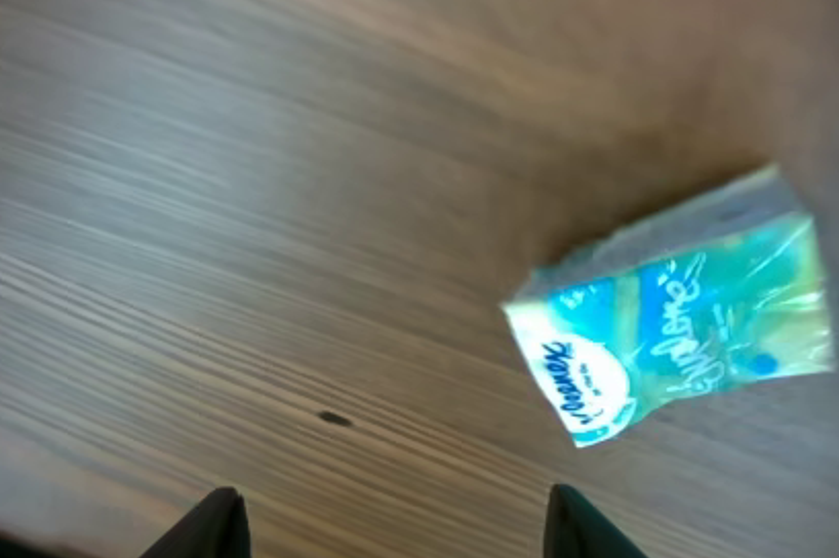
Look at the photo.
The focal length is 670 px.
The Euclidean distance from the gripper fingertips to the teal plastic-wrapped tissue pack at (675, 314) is ten centimetres.
